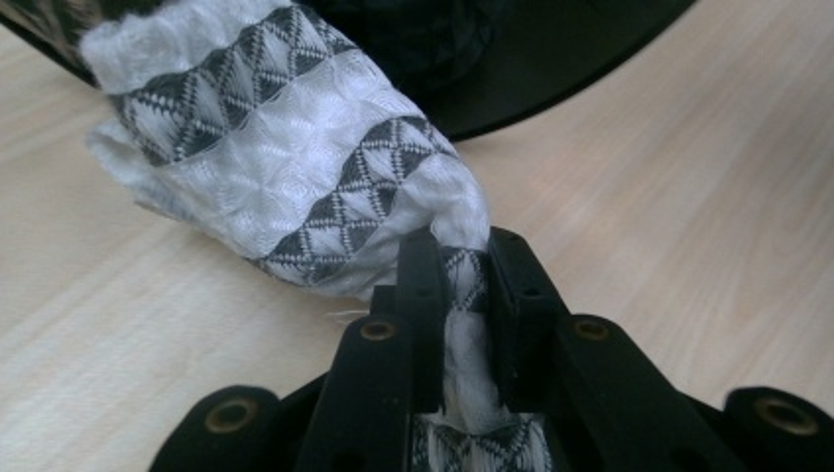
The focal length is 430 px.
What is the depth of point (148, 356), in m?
0.112
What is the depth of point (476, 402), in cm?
8.1
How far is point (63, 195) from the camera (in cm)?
11.7
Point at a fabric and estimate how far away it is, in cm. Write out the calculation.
Location: (264, 142)
Endpoints: (289, 280), (433, 130)
Apparent size = √((433 - 289)² + (280 - 130)²) = 208 px
Physical size ≈ 4.0 cm
Distance from the camera = focal length × physical size / apparent size = 430 × 4.0 / 208 = 8.3 cm
